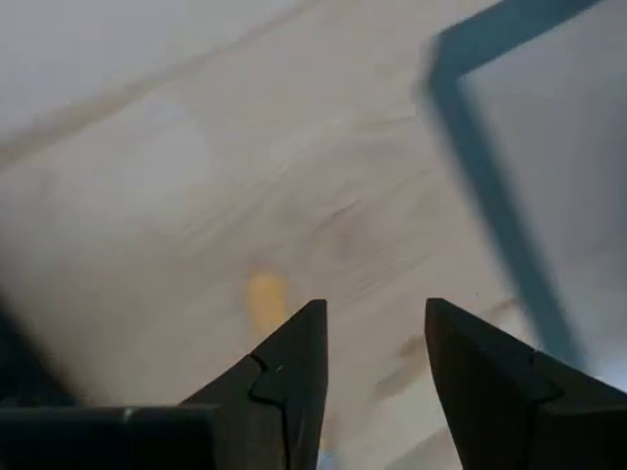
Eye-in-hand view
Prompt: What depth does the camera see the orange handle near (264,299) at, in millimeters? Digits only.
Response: 226

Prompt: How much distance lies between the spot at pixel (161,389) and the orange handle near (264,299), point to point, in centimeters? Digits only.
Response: 7.3

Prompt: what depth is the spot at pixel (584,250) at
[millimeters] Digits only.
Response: 241

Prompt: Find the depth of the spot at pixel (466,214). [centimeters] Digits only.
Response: 23.0

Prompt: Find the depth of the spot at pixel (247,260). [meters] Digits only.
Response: 0.222

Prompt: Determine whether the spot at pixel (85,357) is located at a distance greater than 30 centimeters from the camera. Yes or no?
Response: no

